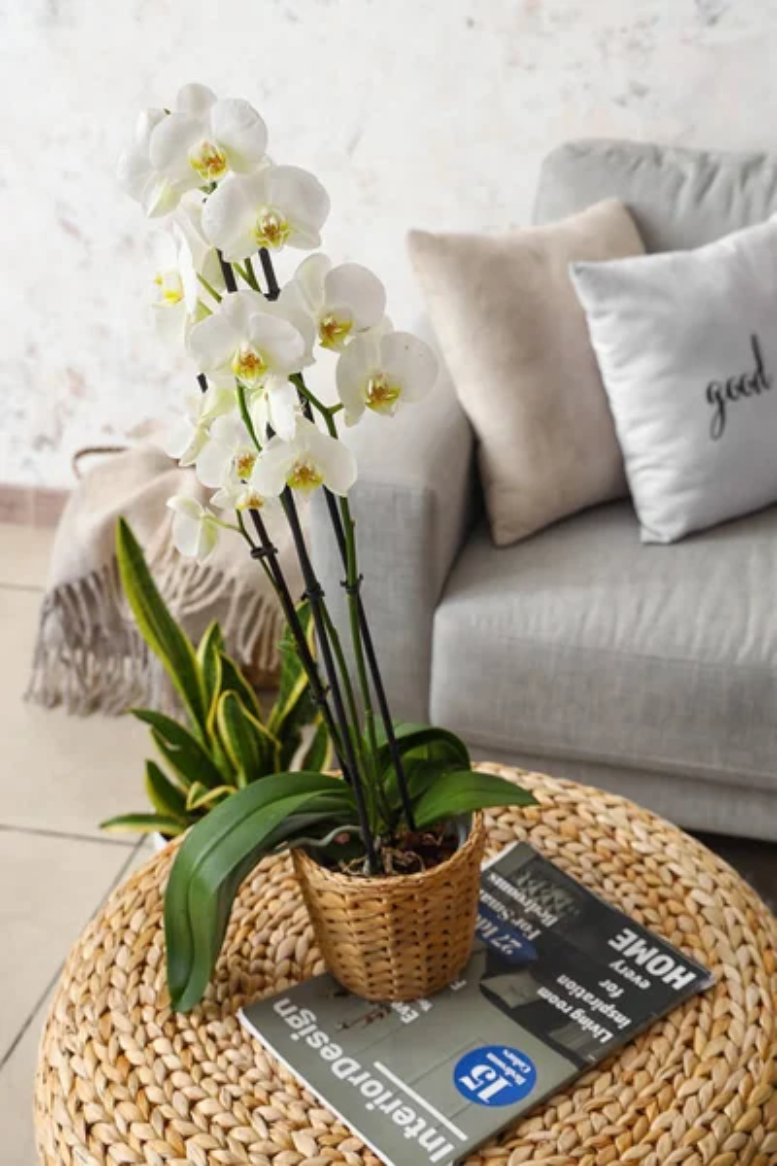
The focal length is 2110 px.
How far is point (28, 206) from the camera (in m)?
2.889
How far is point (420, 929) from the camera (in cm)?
157.3
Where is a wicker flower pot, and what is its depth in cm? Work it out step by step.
Location: (397, 922)
Opposite edges: (317, 941), (476, 904)
Apparent size = sqrt((476 - 317)^2 + (941 - 904)^2) = 163 px
Actual size: about 12.2 cm
Distance from the camera = focal length * actual size / apparent size = 2110 * 12.2 / 163 = 157.9 cm
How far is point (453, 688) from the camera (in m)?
2.167
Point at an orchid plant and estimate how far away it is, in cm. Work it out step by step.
Location: (267, 475)
Opposite edges: (236, 102), (329, 856)
Apparent size = sqrt((329 - 236)^2 + (856 - 102)^2) = 760 px
Actual size: about 51.2 cm
Distance from the camera = focal length * actual size / apparent size = 2110 * 51.2 / 760 = 142.1 cm
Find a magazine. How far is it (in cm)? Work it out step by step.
Location: (482, 1019)
Opposite edges: (315, 1093), (661, 941)
Apparent size = sqrt((661 - 315)^2 + (1093 - 941)^2) = 378 px
Actual size: about 28.8 cm
Distance from the camera = focal length * actual size / apparent size = 2110 * 28.8 / 378 = 160.8 cm
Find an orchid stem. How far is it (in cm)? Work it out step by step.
Location: (360, 615)
Opposite edges: (298, 374), (410, 828)
Apparent size = sqrt((410 - 298)^2 + (828 - 374)^2) = 468 px
Actual size: about 35.4 cm
Distance from the camera = focal length * actual size / apparent size = 2110 * 35.4 / 468 = 159.6 cm
